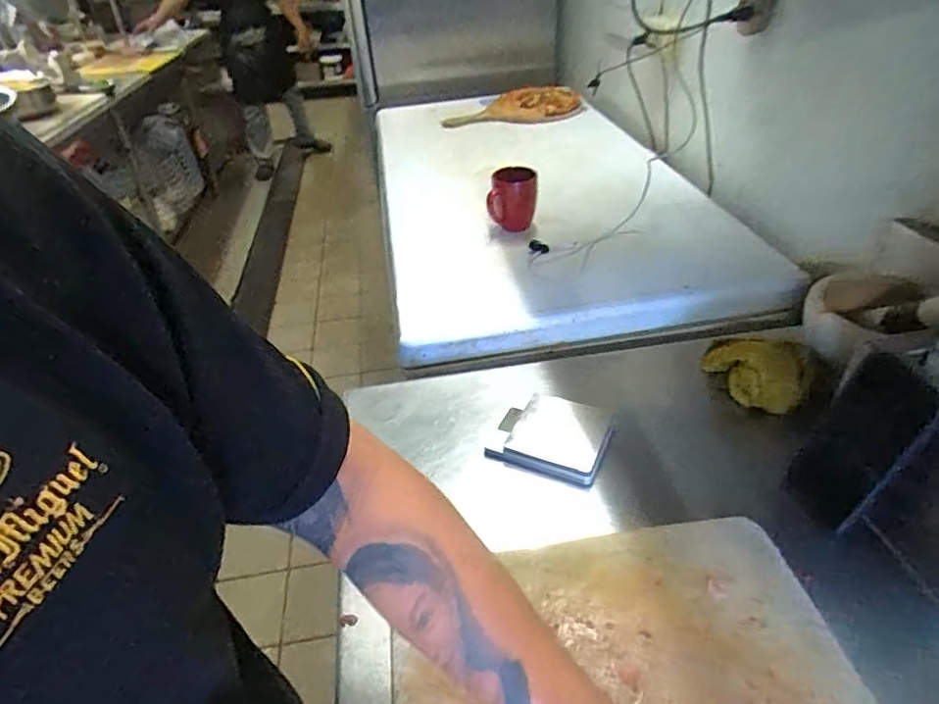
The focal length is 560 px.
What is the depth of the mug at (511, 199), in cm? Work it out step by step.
Edges: (511, 166), (511, 232)
Physical span ≈ 12.2 cm
Span in the image = 232 - 166 = 66 px
Depth = focal length · physical span / span in the image = 560 · 12.2 / 66 = 103.5 cm
